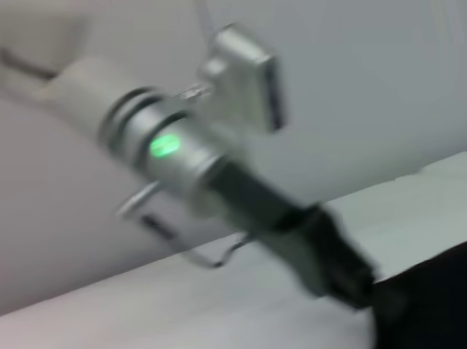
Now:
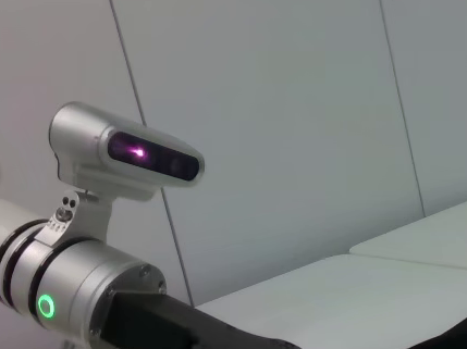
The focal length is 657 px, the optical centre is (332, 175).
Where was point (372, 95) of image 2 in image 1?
[447, 10]
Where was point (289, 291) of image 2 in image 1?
[360, 208]
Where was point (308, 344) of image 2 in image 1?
[385, 254]
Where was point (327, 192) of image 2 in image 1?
[397, 112]
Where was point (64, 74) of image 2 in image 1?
out of view
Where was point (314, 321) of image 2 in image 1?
[388, 234]
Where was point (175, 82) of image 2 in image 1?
out of view
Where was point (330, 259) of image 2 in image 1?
[400, 178]
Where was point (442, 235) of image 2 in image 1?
out of view
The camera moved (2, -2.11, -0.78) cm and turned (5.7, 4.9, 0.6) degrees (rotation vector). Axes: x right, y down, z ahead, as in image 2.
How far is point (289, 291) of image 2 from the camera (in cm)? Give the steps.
In image 1: (360, 208)
Lens distortion: small
Without the rotation = (360, 208) rotated by (-5.7, -4.9, -0.6) degrees = (304, 274)
Parallax in y = 274 - 291 = -17 px
Pixels from centre = 274 - 175 = 99 px
Depth = (focal length * move down - pixels from centre * move ahead) / parallax = (657 * (-2.11) - 99 * (-0.78)) / (-17) = (-1386.27 - (-77.22)) / (-17) = -1309.05 / (-17) = 77.0 cm
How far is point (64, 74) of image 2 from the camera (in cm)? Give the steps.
In image 1: out of view, so can't triangulate
Estimated depth ≈ 79.3 cm
